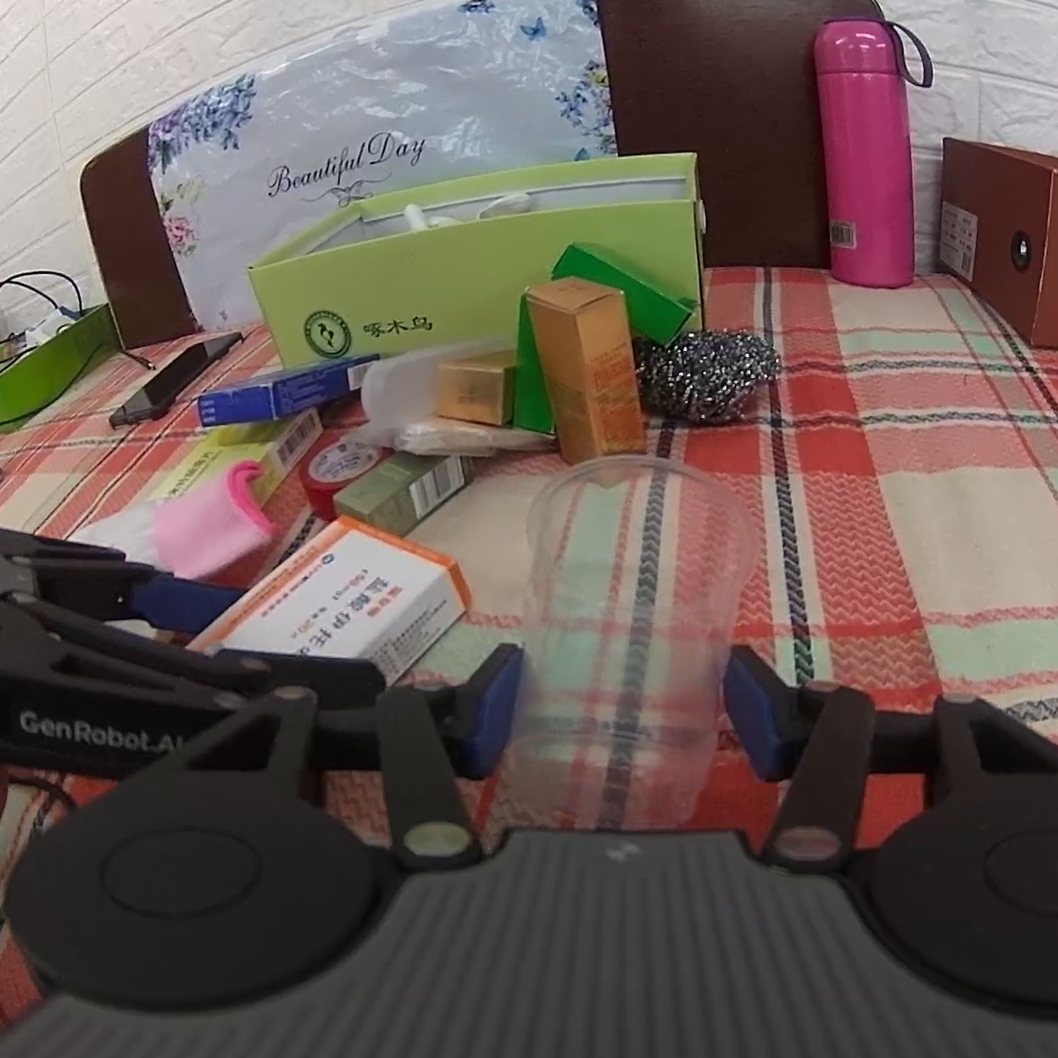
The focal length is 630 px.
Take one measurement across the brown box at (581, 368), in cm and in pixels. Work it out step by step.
Actual size ≈ 3.6 cm
Edges: (544, 376), (632, 359)
Size in the image = √((632 - 544)² + (376 - 359)²) = 90 px
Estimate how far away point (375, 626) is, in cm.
17.7
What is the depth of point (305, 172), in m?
0.45
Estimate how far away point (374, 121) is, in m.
0.42
